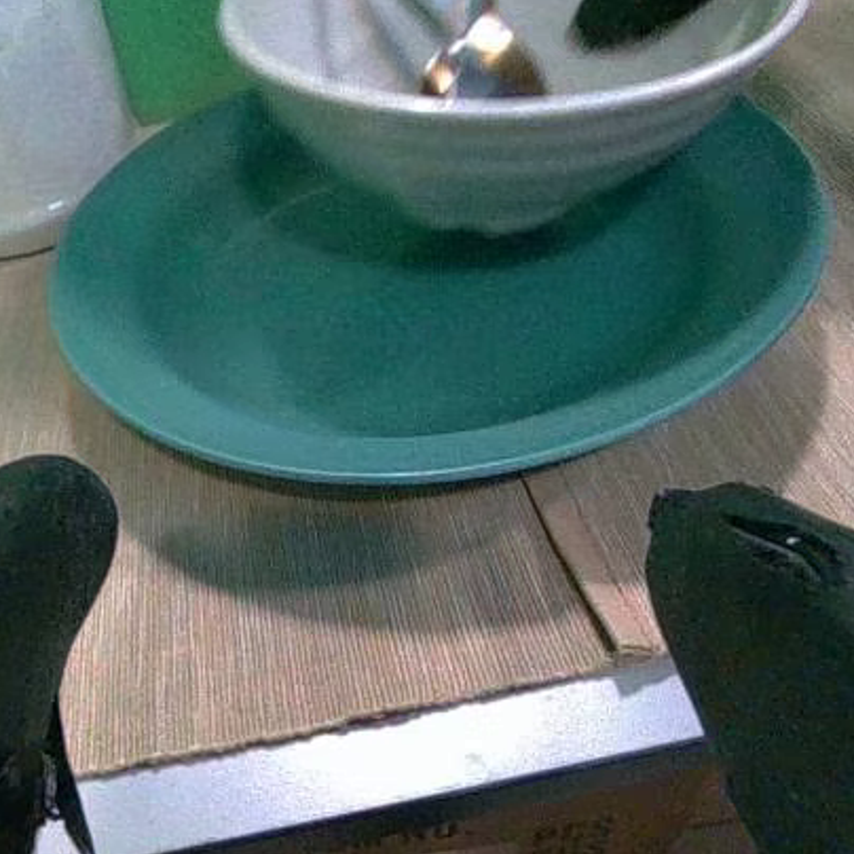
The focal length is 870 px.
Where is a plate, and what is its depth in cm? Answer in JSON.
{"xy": [318, 337], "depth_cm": 26.9}
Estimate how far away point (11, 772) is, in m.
0.074
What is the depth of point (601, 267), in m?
0.264
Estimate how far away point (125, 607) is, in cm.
21.7
